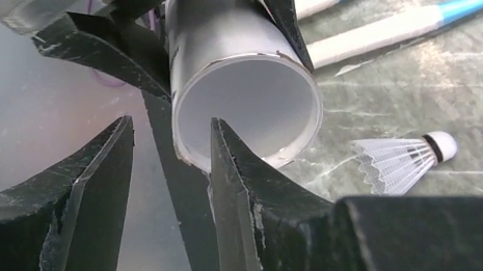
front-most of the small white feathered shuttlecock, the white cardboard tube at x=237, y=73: The white cardboard tube.
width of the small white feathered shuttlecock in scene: 4.1 cm.
